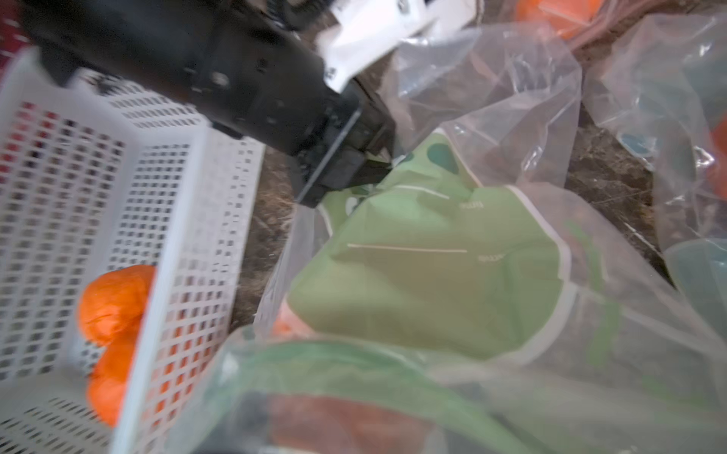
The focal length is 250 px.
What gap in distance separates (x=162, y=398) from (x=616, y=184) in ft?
1.147

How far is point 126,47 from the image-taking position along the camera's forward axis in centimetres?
9.6

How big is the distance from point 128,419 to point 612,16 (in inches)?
14.82

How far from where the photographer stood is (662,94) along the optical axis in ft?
0.529

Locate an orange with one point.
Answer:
[353, 425]

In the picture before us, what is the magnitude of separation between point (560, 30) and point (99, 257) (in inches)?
19.72

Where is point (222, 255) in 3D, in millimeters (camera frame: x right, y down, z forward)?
(-125, 24, 226)

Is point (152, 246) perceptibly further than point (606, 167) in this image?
Yes

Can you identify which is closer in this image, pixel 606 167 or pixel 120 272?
pixel 606 167

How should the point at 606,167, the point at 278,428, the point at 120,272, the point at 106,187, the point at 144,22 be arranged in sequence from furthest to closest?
1. the point at 106,187
2. the point at 120,272
3. the point at 606,167
4. the point at 144,22
5. the point at 278,428

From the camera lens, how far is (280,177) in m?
0.271

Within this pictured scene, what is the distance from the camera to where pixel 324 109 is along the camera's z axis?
0.139m

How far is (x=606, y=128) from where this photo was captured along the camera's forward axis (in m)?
0.204

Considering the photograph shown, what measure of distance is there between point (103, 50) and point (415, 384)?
0.517 ft

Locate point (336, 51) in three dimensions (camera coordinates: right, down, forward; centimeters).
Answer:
(-1.4, -8.6, 13.4)

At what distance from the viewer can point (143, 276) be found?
0.735 feet

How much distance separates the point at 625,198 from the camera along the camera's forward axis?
19.1 centimetres

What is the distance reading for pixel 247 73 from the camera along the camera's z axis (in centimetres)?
11.6
